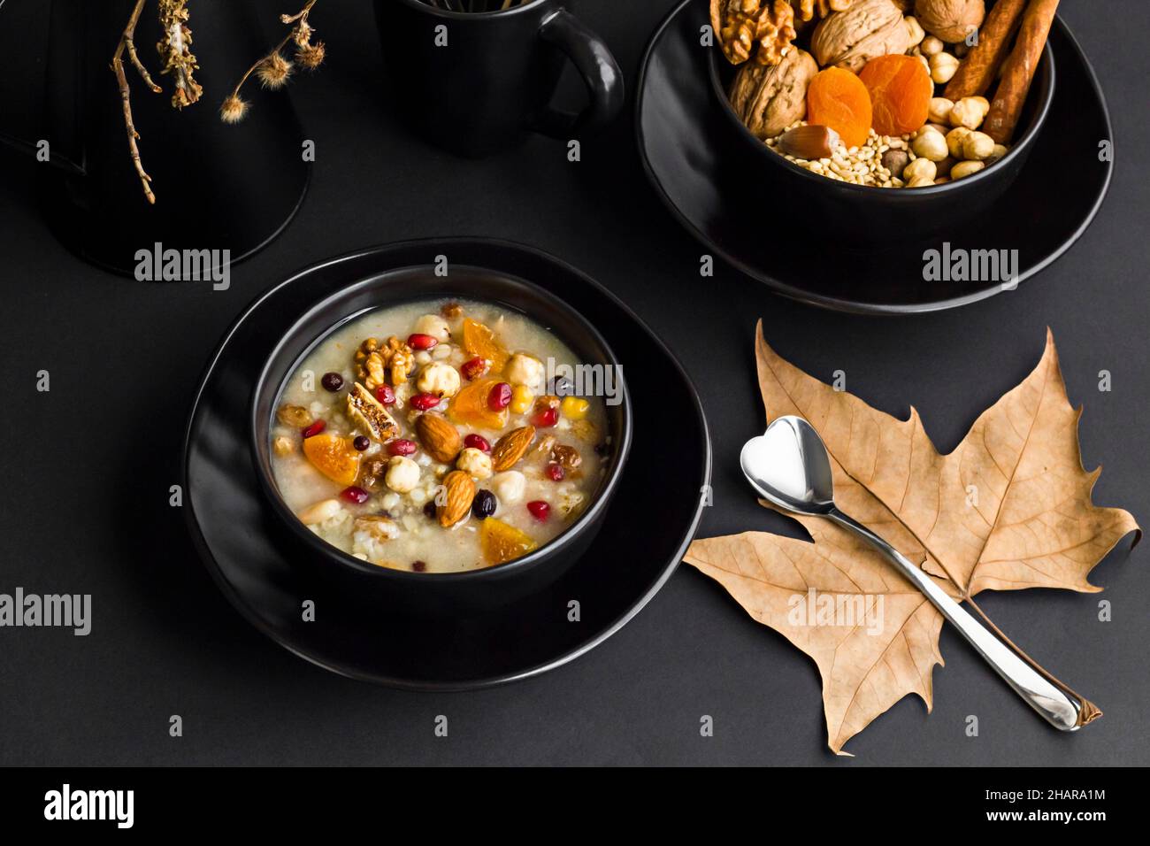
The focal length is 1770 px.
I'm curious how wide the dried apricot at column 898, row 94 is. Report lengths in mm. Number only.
30
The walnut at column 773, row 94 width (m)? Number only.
0.035
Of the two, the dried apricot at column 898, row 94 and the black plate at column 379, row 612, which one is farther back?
dried apricot
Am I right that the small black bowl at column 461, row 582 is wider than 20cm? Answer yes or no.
No
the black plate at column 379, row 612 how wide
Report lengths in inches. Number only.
6.6
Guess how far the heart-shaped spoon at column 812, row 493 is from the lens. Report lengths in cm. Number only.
60.9
